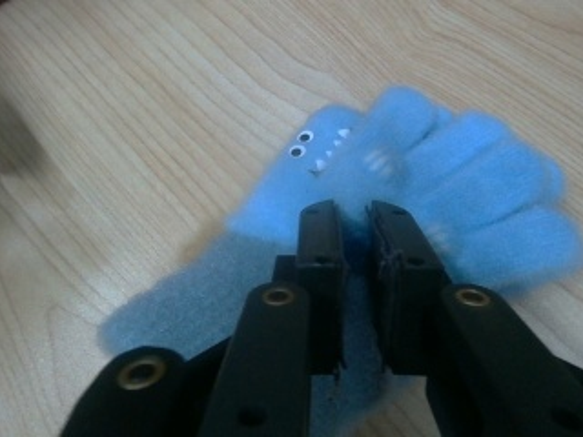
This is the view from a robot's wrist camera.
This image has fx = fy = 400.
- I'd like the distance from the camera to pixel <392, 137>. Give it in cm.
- 11.5 cm
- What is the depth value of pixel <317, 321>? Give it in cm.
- 7.6 cm
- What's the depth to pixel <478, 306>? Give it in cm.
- 6.5 cm
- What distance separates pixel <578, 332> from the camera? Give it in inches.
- 4.5 in
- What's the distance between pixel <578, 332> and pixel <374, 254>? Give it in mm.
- 77 mm
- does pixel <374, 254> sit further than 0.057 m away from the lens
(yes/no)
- yes
